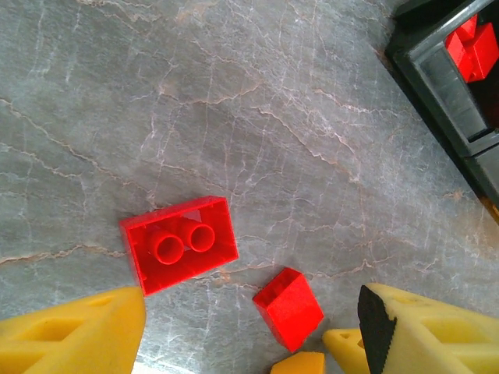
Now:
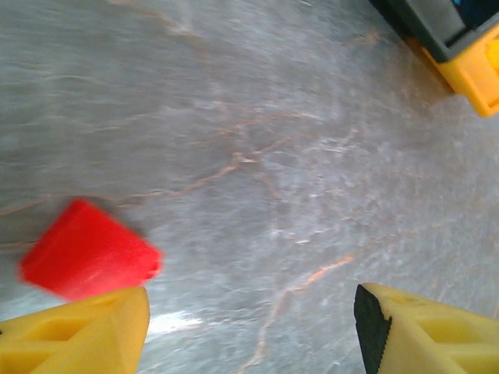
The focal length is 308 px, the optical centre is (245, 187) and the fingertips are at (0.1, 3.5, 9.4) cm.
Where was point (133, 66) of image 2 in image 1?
[329, 197]
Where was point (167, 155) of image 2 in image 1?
[331, 252]
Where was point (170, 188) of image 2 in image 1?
[327, 273]
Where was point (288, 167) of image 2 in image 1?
[390, 276]
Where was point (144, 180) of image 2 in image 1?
[316, 265]
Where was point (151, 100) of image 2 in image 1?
[332, 217]
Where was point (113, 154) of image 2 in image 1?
[307, 245]
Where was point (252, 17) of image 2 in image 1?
[390, 175]
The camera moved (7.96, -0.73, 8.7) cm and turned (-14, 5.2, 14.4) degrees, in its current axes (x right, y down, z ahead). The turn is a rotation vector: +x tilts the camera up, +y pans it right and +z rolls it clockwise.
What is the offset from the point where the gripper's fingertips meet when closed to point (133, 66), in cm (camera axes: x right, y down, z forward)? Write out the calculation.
In image 1: (329, 197)
Lens distortion: small
Corrected for the turn = (329, 197) rotated by (14, -5.2, -14.4) degrees = (292, 104)
Shift in x = 292 - 133 = 159 px
Pixels from centre = 292 - 245 = 47 px
Depth = (focal length * move right - pixels from centre * move ahead) / shift = (308 * 7.96 - 47 * 8.7) / 159 = (2451.68 - 408.9) / 159 = 2042.78 / 159 = 12.8 cm
Right of the camera = (x - centre x) * depth / focal length = (133 - 245) * 12.8 / 308 = -4.7 cm
Down from the camera = (y - centre y) * depth / focal length = (66 - 187) * 12.8 / 308 = -5.0 cm
Offset = (right, down, depth) - fingertips = (-4.7, -5.0, 12.8) - (0.1, 3.5, 9.4) = (-4.8, -8.5, 3.4) cm
Between the fingers? no
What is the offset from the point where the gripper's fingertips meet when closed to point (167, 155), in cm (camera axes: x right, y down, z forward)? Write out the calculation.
In image 1: (331, 252)
Lens distortion: small
Corrected for the turn = (331, 252) rotated by (14, -5.2, -14.4) degrees = (304, 157)
Shift in x = 304 - 167 = 137 px
Pixels from centre = 304 - 245 = 59 px
Depth = (focal length * move right - pixels from centre * move ahead) / shift = (308 * 7.96 - 59 * 8.7) / 137 = (2451.68 - 513.3) / 137 = 1938.38 / 137 = 14.1 cm
Right of the camera = (x - centre x) * depth / focal length = (167 - 245) * 14.1 / 308 = -3.6 cm
Down from the camera = (y - centre y) * depth / focal length = (155 - 187) * 14.1 / 308 = -1.5 cm
Offset = (right, down, depth) - fingertips = (-3.6, -1.5, 14.1) - (0.1, 3.5, 9.4) = (-3.7, -5.0, 4.7) cm
Between the fingers? no
